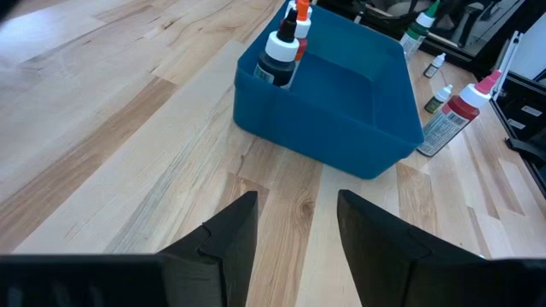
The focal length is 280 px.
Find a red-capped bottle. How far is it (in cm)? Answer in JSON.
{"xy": [459, 111], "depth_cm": 31.4}
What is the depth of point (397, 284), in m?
0.06
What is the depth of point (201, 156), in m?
0.25
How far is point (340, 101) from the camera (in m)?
0.39
